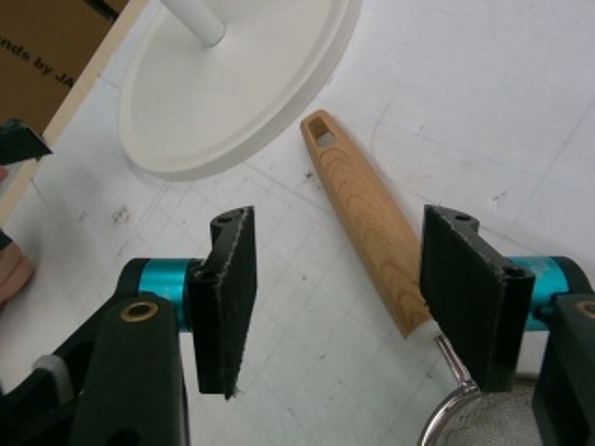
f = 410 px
**Question:** In the camera's image, would moving the wooden handle at (383, 236) straight to the right head it toward the white pole at (199, 23)?
**Answer:** no

**Question:** If the robot collected items in top-down order as shown in the photo, which of the wooden handle at (383, 236) or the white pole at (199, 23) would be collected earlier?
**Answer:** the white pole

**Question:** Hit the white pole at (199, 23) sideways toward the farthest side edge of the frame. Which way is that, left or right?
**Answer:** right

**Question:** If a lamp at the camera lit two equally pale objects, which would get more light, the white pole at (199, 23) or the wooden handle at (383, 236)?
**Answer:** the wooden handle

